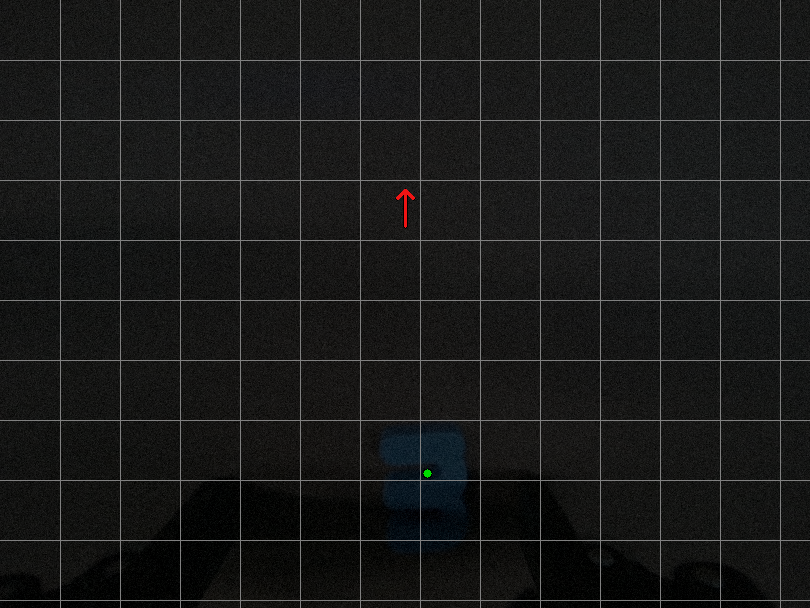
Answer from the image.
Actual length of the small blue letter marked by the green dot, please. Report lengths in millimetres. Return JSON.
{"result_mm": 38}
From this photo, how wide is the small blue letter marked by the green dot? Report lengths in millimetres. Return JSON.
{"result_mm": 24}
